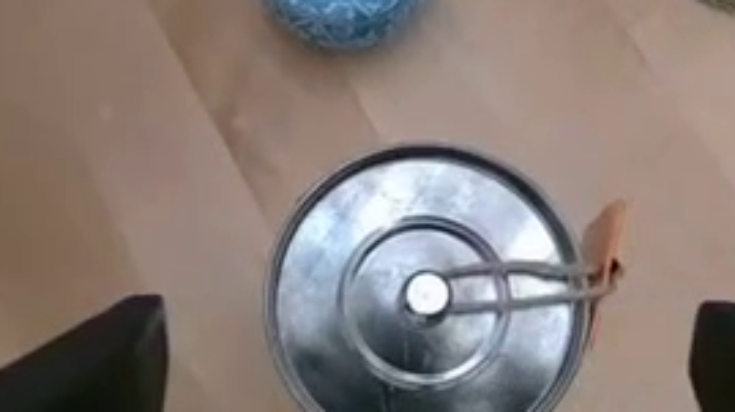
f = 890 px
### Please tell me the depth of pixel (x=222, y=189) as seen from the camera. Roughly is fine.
30 centimeters.

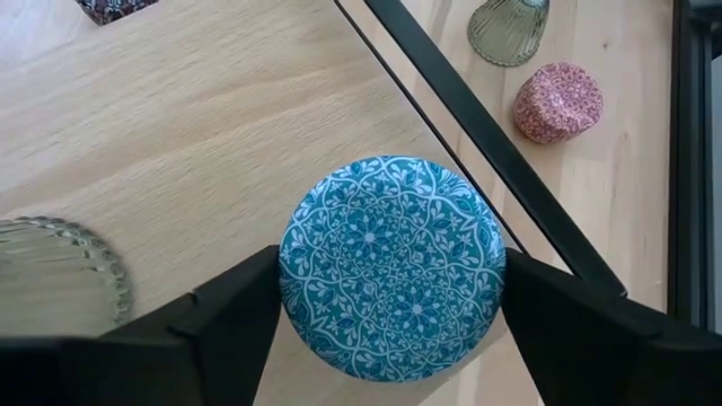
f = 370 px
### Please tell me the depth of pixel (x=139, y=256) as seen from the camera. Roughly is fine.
13 centimeters.

